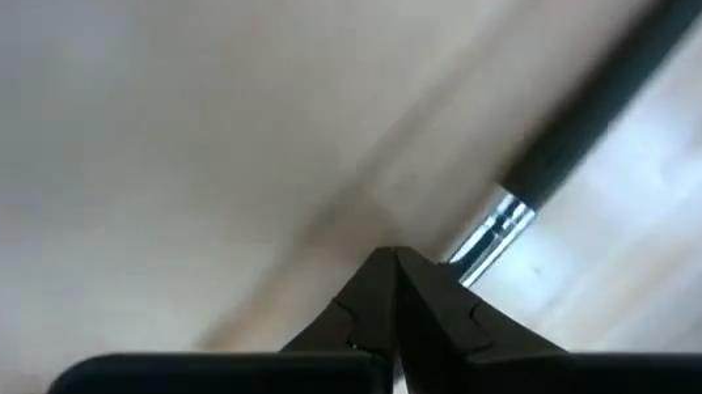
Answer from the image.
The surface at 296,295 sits 10.5 cm from the camera.
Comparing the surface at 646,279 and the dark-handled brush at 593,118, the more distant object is the surface at 646,279.
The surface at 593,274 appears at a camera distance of 13.8 cm.
